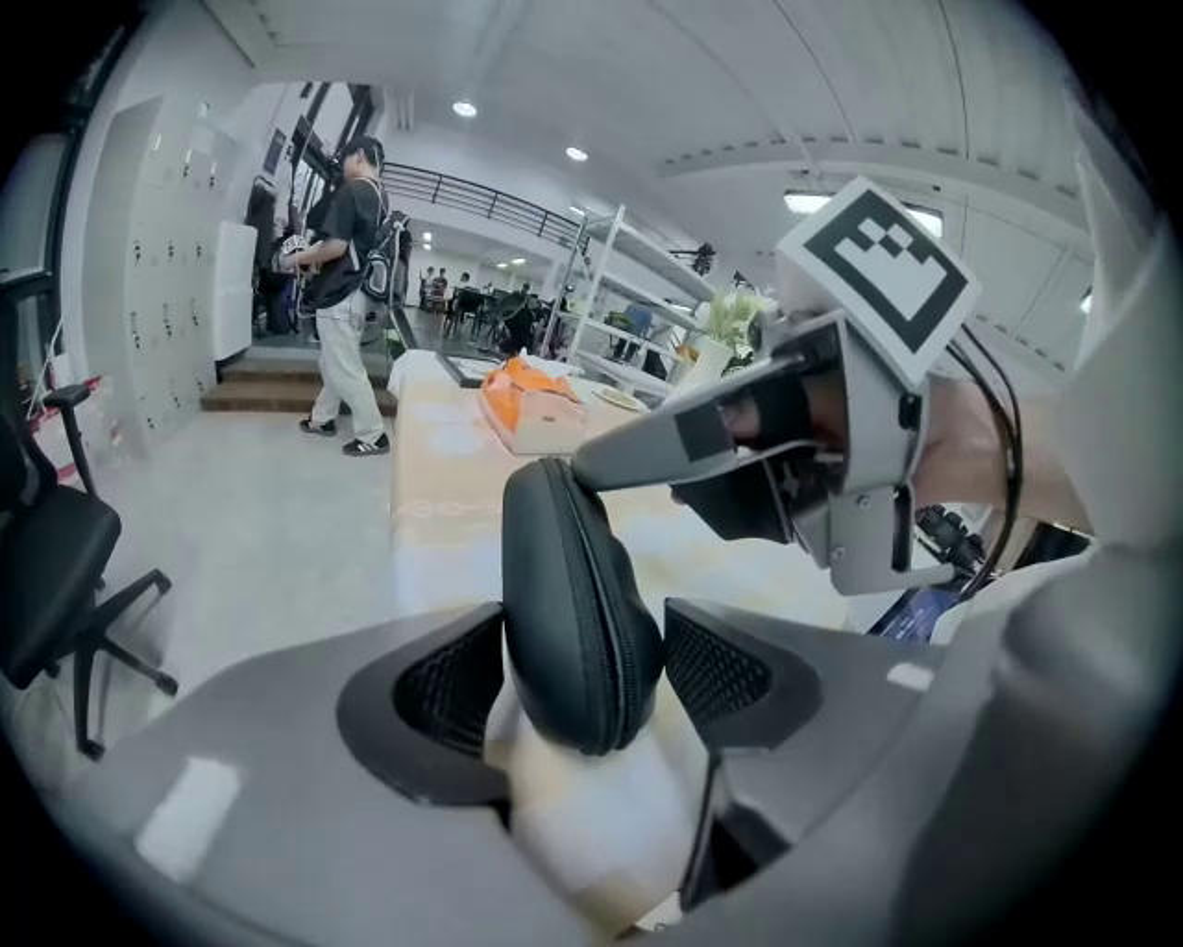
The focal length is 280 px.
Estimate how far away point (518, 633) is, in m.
0.096
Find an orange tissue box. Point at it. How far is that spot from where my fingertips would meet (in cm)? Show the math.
Where the fingertips would meet: pixel (603, 597), depth ≈ 11.0 cm
Orange tissue box: pixel (536, 413), depth ≈ 28.6 cm
Forward = object depth − fingertip depth = 28.6 − 11.0 = 17.6 cm
Right of the fingertips ≈ -5.8 cm
Down from the fingertips ≈ -11.2 cm
Straight-line distance = √(forward² + right² + down²) = √(17.6² + (-5.8)² + (-11.2)²) = 21.7 cm
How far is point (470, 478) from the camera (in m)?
0.234
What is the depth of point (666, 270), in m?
2.427
